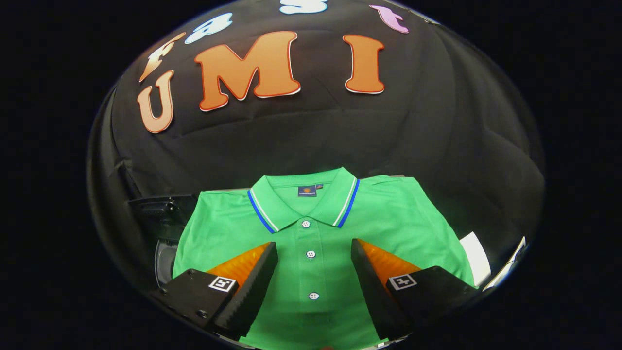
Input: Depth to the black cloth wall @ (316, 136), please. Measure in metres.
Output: 0.596 metres
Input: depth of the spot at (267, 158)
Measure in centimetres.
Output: 62.6 centimetres
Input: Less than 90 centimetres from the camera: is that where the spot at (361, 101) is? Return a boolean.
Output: true
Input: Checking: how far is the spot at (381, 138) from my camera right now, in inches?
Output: 24.7 inches
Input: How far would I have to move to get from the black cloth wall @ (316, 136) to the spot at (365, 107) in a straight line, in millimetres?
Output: 241 millimetres
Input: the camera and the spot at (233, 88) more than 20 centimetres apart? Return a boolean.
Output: true
